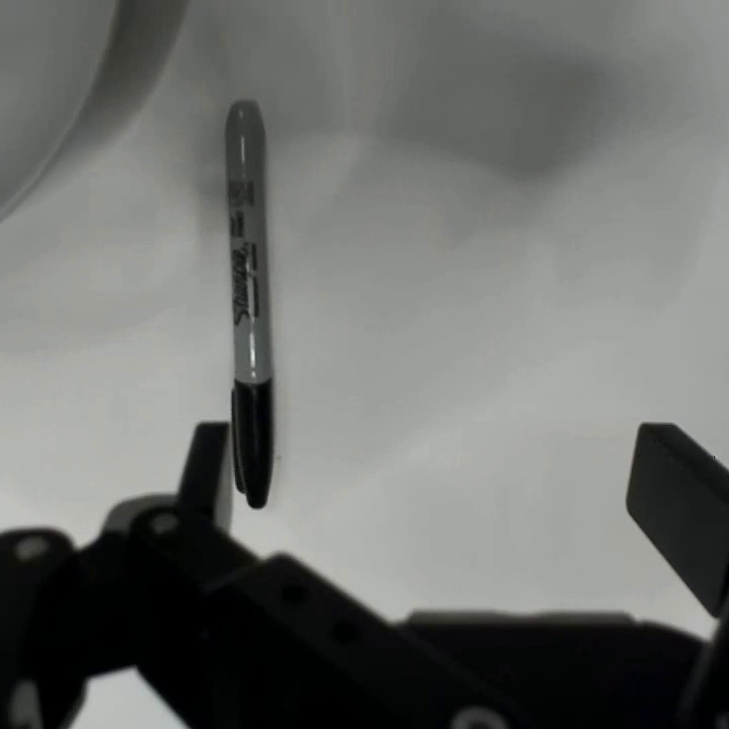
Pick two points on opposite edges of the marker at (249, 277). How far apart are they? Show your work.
Actual size ≈ 14.1 cm
Endpoints: (245, 100), (255, 508)
Apparent size = sqrt((255 - 245)^2 + (508 - 100)^2) = 408 px
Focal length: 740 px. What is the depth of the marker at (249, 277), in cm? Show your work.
Depth = focal length * actual size / apparent size = 740 * 14.1 / 408 = 25.6 cm
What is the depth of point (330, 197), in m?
0.23
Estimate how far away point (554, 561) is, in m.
0.29
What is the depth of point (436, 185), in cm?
23.2
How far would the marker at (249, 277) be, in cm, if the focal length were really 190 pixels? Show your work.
Depth = focal length * actual size / apparent size = 190 * 14.1 / 408 = 6.6 cm
